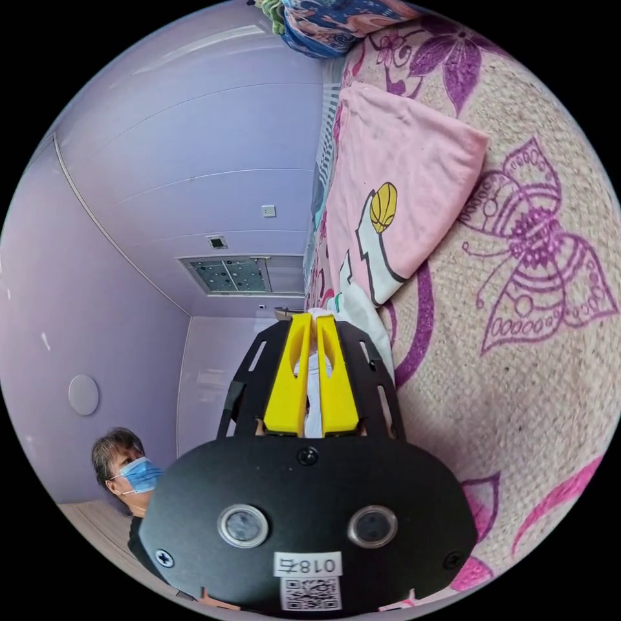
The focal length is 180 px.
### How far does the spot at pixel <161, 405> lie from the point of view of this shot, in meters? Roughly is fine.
2.09 meters

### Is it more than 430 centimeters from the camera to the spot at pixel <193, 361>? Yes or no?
no

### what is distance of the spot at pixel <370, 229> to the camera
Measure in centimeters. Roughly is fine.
17 centimeters

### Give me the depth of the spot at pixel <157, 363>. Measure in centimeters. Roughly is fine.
211 centimeters

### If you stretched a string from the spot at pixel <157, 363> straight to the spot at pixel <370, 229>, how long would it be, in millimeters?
3186 millimeters

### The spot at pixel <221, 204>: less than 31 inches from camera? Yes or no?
no

